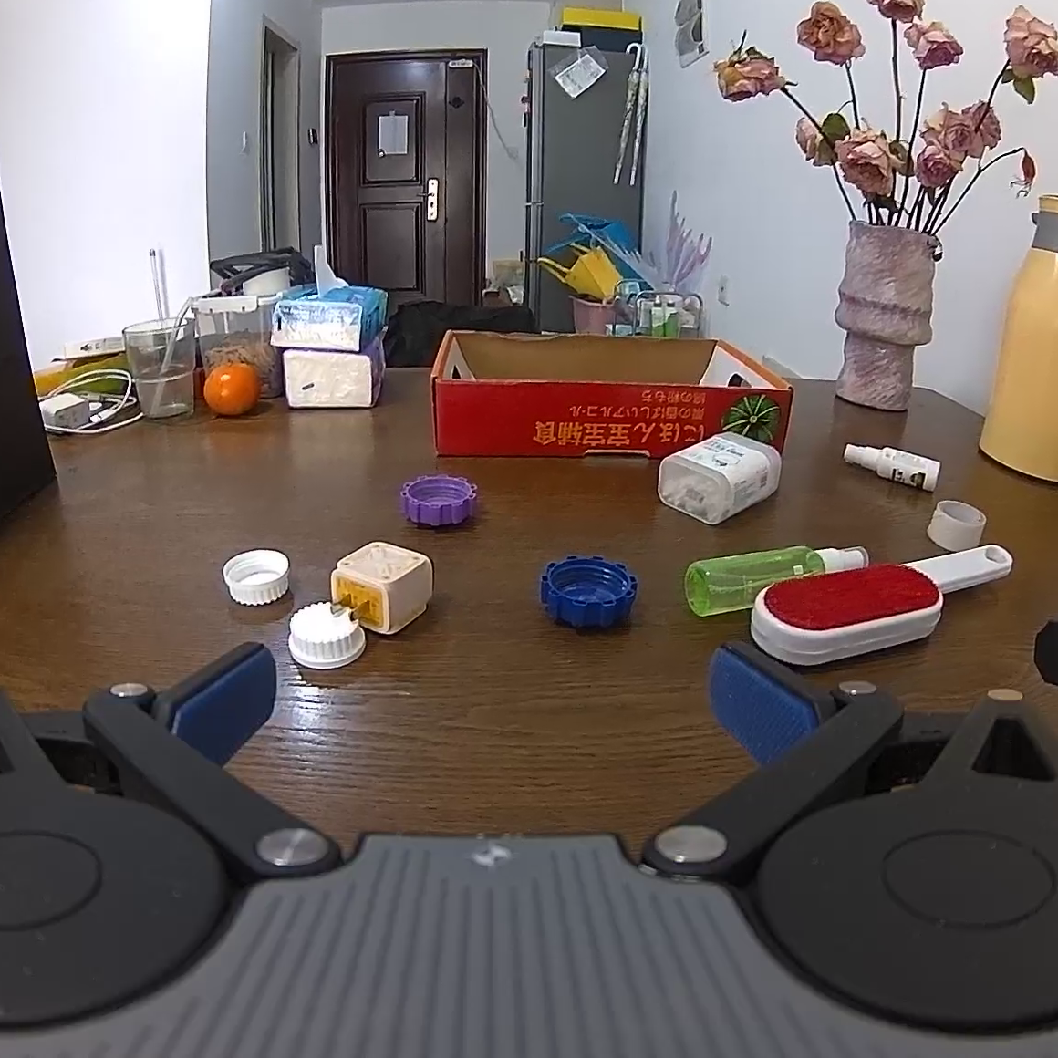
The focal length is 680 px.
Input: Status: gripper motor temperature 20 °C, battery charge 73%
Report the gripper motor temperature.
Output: 20 °C
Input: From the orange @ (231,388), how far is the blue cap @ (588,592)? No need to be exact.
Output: 19 inches
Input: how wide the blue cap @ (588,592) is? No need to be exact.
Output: 2 inches
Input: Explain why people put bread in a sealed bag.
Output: A sealed bag keeps bread from drying out and going stale quickly.
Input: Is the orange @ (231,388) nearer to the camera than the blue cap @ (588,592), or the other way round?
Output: The blue cap
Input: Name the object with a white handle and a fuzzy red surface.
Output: A lint brush
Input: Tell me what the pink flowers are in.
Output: The pink flowers are in a tall, textured vase.
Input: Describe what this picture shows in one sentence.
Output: A gripper faces a brown wooden table scattered with caps, small bottles, a brush and a red box, with a dark door and a vase of flowers beyond.
